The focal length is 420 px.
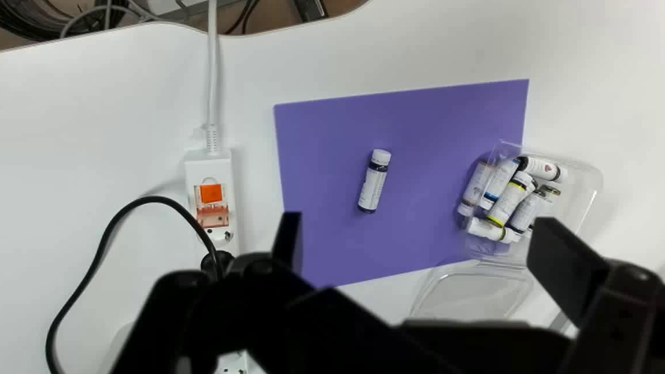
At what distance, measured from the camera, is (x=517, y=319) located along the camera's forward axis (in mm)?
697

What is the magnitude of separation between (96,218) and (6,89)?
15.1cm

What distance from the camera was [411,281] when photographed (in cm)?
61.4

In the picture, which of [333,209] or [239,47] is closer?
[239,47]

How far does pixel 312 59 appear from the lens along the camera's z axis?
46.0 cm

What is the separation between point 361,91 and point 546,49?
9.63 inches

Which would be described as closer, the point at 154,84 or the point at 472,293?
the point at 154,84

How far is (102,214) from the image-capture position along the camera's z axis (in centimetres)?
46.9

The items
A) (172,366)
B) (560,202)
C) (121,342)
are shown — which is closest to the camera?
(172,366)

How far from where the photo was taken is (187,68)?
0.43 m

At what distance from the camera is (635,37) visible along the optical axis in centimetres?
54.9

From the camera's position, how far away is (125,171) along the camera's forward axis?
0.46 meters

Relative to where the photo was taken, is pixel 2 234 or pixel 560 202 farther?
pixel 560 202

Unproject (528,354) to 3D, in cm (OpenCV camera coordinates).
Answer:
(4.1, 3.5, 8.8)

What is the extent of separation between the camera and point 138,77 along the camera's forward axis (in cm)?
42.5

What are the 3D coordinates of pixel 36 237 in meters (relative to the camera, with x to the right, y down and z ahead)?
(-0.318, 0.054, 0.461)

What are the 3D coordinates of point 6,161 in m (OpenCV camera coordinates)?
(-0.323, -0.025, 0.425)

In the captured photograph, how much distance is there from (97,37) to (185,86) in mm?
88

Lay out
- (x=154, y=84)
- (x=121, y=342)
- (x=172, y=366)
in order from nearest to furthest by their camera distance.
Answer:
(x=172, y=366), (x=154, y=84), (x=121, y=342)

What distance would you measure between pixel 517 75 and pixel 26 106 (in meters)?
0.54

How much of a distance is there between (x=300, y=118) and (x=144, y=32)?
177 mm

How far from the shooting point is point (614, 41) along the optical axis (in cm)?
54.4

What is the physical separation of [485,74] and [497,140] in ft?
0.30
